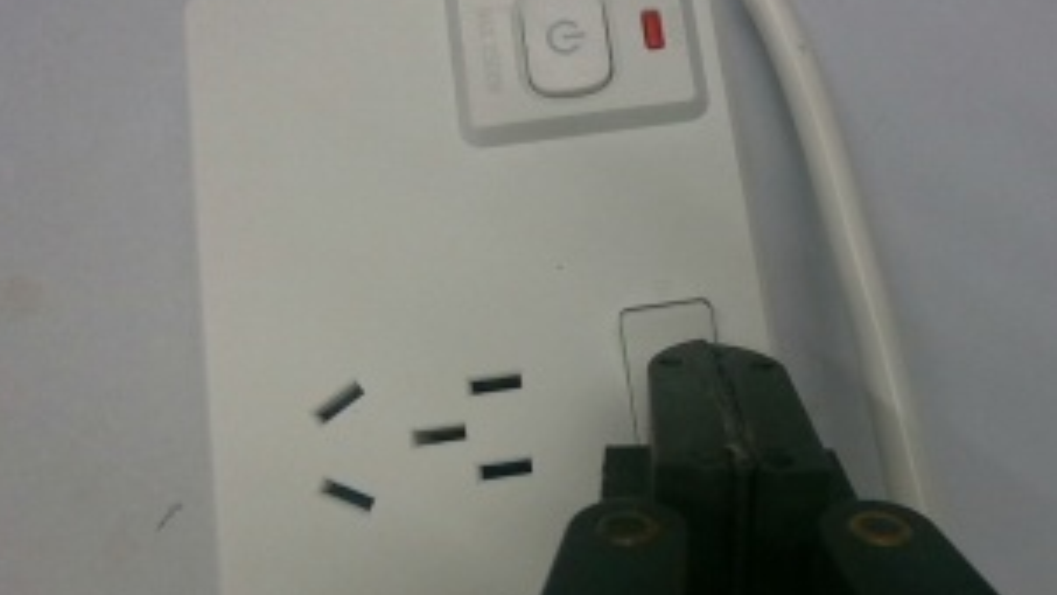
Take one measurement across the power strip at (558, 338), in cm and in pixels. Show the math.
True size ≈ 8.3 cm
Edge pixels: (206, 367), (764, 322)
Size in pixels = sqrt((764 - 206)^2 + (367 - 322)^2) = 560 px
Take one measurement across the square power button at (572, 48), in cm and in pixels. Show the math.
True size ≈ 3.7 cm
Edge pixels: (455, 64), (695, 32)
Size in pixels = sqrt((695 - 455)^2 + (64 - 32)^2) = 242 px
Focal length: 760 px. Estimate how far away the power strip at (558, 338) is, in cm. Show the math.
Depth = focal length * true size / size in pixels = 760 * 8.3 / 560 = 11.3 cm
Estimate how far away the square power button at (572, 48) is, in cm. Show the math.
Depth = focal length * true size / size in pixels = 760 * 3.7 / 242 = 11.6 cm
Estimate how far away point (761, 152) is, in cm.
14.3
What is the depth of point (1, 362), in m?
0.14
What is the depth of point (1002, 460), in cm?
13.6
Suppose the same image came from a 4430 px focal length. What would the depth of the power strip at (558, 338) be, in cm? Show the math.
Depth = focal length * true size / size in pixels = 4430 * 8.3 / 560 = 65.7 cm
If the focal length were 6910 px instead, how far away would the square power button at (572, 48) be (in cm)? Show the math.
Depth = focal length * true size / size in pixels = 6910 * 3.7 / 242 = 105.6 cm
